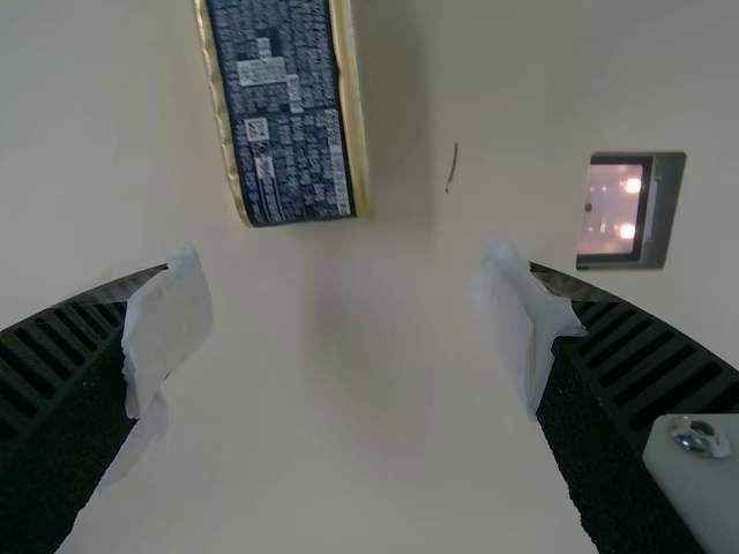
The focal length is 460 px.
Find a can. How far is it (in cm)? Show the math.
Location: (281, 57)
Edge pixels: (216, 115), (360, 99)
Span in pixels = √((360 − 216)² + (115 − 99)²) = 145 px
Physical span ≈ 4.7 cm
Depth = focal length × physical span / span in pixels = 460 × 4.7 / 145 = 14.9 cm
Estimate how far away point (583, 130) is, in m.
0.21
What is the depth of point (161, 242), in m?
0.21
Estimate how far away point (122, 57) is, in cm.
18.2
